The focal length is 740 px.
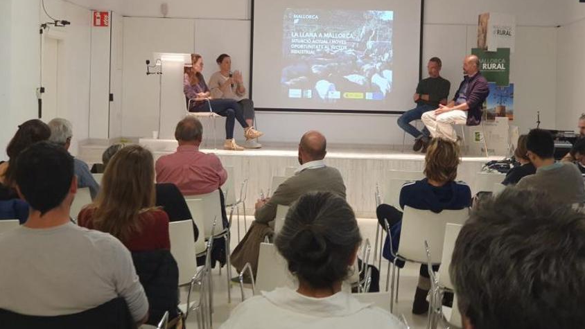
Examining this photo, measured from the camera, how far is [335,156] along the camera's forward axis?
9.33 meters

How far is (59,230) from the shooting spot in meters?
2.28

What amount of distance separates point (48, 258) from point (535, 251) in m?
1.68

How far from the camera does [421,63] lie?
11.9m

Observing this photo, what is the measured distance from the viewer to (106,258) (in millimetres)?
2325

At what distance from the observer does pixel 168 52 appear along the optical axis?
12.1 m

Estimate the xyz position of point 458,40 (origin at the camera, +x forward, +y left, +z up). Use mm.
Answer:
(11943, -2663, 1991)

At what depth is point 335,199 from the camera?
2045 millimetres

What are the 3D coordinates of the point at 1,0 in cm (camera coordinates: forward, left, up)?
(814, 318, 180)

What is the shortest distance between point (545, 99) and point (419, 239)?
849 cm

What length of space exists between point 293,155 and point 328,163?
0.50 metres

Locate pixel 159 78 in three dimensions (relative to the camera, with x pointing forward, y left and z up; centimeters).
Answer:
(1072, 192, 124)

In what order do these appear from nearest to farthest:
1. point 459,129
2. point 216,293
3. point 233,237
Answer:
point 216,293, point 233,237, point 459,129

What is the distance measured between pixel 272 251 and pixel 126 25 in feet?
30.9

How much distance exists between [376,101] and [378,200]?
19.0ft

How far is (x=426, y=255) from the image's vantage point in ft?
15.0

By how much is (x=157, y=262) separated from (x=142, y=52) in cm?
963

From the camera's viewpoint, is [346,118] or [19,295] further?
[346,118]

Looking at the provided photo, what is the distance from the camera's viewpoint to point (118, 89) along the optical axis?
12081 millimetres

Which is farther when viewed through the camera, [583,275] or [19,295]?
[19,295]

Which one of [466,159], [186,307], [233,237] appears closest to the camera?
[186,307]

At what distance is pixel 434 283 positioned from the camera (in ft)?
11.2

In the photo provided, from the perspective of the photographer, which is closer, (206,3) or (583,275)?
(583,275)
